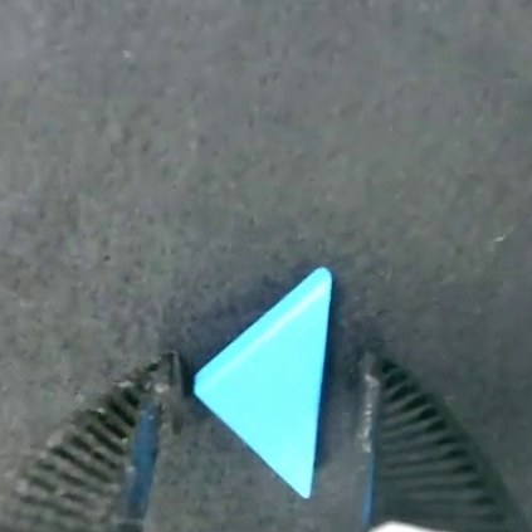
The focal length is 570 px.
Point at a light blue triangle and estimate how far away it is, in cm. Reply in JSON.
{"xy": [262, 384], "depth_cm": 11.3}
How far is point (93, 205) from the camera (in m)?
0.10
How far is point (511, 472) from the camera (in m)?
0.12
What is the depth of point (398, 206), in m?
0.11
